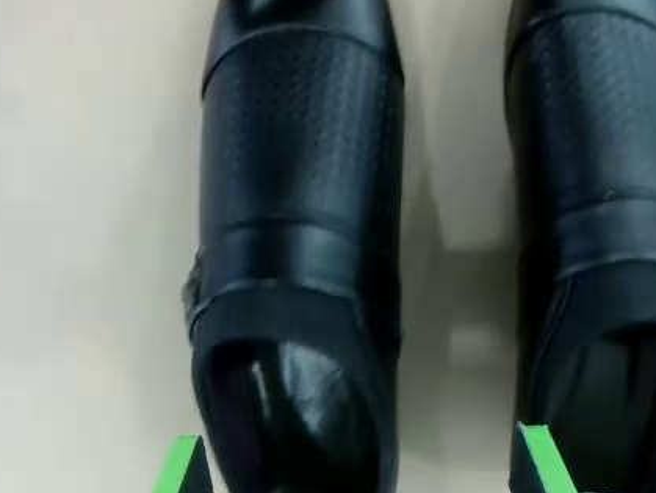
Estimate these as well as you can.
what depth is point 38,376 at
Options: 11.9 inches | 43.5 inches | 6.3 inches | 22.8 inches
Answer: 11.9 inches
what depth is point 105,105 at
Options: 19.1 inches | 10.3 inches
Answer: 10.3 inches
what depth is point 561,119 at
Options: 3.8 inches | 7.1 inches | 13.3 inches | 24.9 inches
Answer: 7.1 inches
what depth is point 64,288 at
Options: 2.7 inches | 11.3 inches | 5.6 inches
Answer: 11.3 inches
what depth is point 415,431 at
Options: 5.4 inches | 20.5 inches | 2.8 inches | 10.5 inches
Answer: 10.5 inches
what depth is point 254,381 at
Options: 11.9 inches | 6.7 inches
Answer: 6.7 inches
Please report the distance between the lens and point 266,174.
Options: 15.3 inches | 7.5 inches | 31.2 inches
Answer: 7.5 inches
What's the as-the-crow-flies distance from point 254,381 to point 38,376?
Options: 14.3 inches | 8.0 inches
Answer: 8.0 inches
